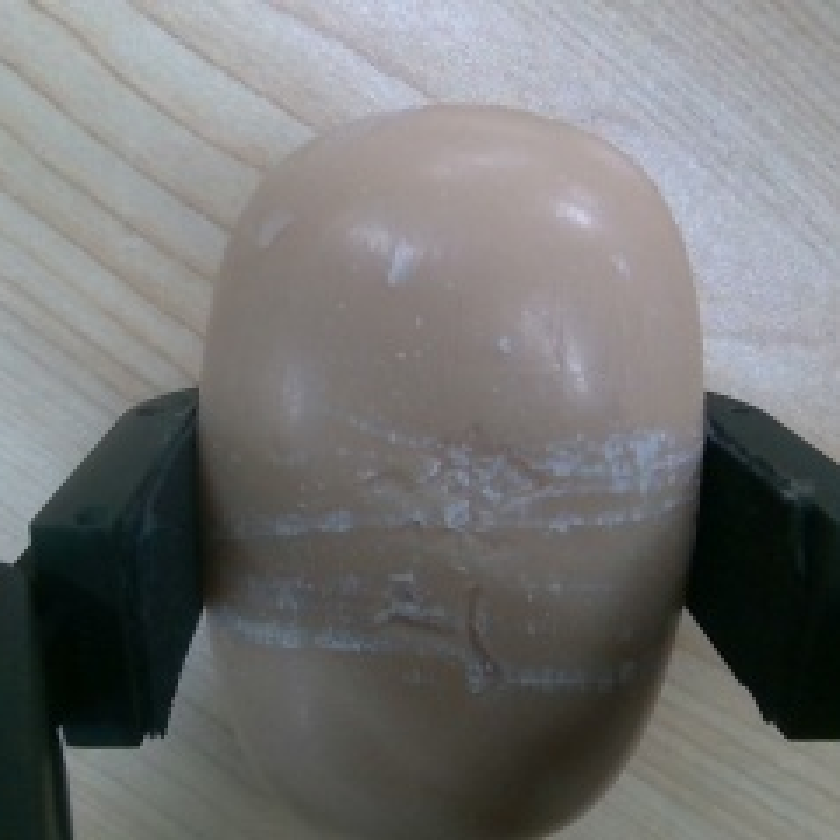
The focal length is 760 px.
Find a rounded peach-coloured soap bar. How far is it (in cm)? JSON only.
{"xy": [453, 393], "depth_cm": 7.5}
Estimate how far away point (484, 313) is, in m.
0.074
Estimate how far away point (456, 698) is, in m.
0.080
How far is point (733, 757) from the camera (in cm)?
13.5
